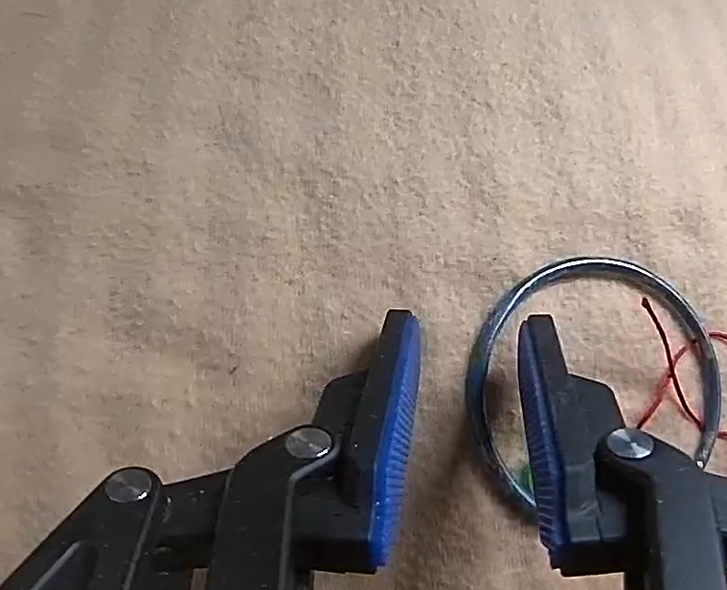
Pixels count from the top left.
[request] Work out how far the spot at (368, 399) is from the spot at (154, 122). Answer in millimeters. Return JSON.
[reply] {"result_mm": 86}
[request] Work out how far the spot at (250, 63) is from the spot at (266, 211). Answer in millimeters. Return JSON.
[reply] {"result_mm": 41}
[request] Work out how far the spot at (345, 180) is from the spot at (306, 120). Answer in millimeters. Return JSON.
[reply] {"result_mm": 19}
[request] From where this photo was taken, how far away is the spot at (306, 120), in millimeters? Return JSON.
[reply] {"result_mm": 140}
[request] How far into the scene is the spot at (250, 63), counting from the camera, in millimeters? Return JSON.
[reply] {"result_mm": 141}
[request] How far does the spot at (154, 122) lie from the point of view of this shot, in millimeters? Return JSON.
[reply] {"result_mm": 134}
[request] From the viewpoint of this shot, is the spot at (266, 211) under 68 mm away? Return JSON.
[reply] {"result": false}
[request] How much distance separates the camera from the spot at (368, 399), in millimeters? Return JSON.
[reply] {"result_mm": 97}
